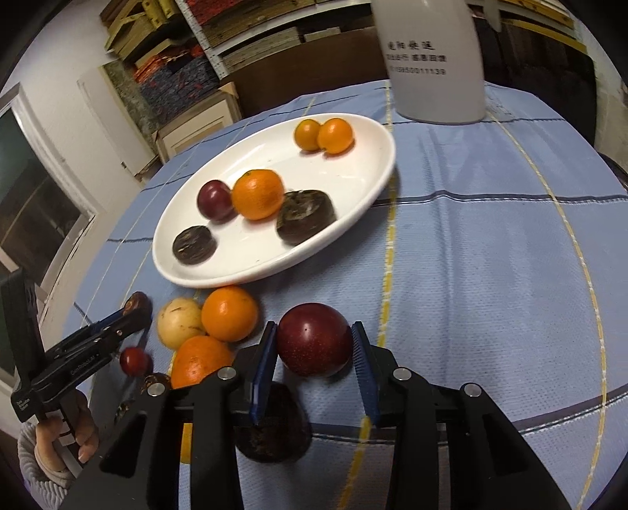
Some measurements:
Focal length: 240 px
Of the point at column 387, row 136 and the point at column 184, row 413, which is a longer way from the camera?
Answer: The point at column 387, row 136
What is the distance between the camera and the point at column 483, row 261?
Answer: About 127 mm
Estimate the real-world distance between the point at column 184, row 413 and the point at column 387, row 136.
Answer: About 227 mm
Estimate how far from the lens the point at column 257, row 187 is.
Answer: About 182 mm
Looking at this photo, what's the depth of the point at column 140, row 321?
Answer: About 184 mm
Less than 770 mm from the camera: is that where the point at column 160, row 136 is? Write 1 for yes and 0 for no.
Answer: 0
